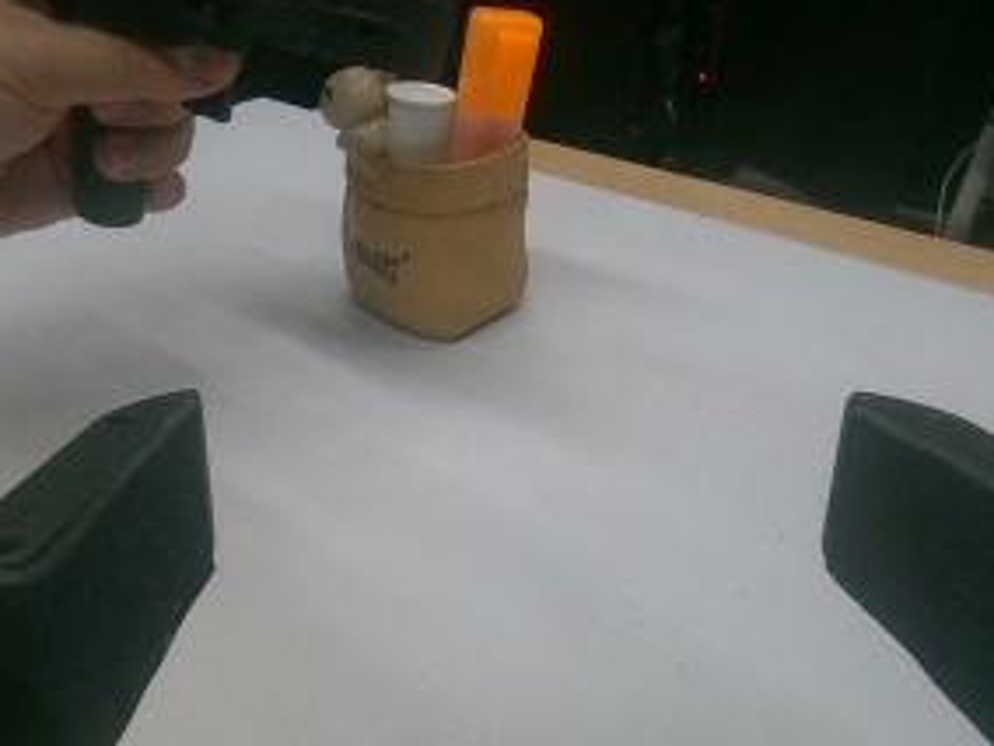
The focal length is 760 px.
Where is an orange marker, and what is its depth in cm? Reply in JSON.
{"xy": [502, 33], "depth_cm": 27.0}
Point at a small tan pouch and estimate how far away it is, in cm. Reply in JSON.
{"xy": [432, 215], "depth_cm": 29.1}
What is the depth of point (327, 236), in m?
0.419
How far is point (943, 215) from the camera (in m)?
1.552
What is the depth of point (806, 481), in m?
0.250
